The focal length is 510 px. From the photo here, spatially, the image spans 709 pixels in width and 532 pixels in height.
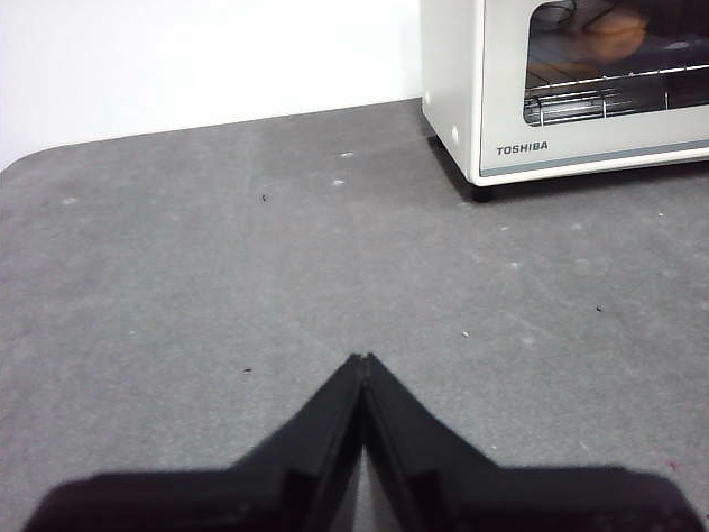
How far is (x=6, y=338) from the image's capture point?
1.169ft

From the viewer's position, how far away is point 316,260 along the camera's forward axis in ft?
1.30

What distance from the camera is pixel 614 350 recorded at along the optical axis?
283 millimetres

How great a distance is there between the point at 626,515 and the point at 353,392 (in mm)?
62

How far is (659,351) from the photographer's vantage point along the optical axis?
0.916 ft

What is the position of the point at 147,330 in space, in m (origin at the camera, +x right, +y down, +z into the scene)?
(-0.139, 0.044, 0.347)

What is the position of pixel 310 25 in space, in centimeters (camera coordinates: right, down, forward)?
(-5.9, -32.1, 68.5)

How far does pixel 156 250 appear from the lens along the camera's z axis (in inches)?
17.28

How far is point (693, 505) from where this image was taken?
0.678 ft

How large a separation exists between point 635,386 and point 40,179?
25.70 inches

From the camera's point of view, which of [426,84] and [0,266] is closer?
[0,266]

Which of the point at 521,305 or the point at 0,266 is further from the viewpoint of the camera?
the point at 0,266

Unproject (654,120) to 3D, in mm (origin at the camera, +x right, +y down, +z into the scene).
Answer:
(238, -115, 404)

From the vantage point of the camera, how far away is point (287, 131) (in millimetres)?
673

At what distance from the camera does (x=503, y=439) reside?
244mm

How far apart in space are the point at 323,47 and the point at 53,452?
0.60 meters

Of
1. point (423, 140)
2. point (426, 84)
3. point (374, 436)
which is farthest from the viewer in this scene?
point (423, 140)

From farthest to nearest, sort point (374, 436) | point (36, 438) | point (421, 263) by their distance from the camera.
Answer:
1. point (421, 263)
2. point (36, 438)
3. point (374, 436)

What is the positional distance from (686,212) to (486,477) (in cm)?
42.2

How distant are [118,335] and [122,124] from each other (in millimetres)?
483

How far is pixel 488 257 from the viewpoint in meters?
0.37

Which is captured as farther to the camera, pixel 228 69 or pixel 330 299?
pixel 228 69

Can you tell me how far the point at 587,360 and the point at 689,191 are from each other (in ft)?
0.77
